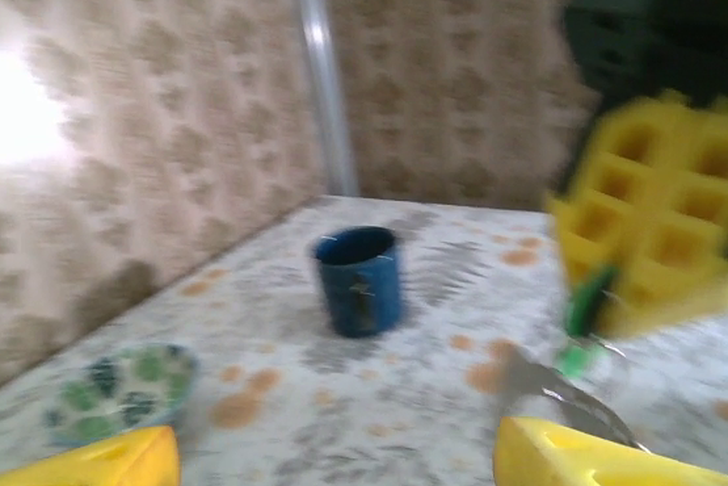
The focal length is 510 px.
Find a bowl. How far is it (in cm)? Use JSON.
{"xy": [139, 386], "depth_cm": 46.3}
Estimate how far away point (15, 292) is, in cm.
56.2
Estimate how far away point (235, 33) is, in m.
0.746
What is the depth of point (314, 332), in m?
0.535
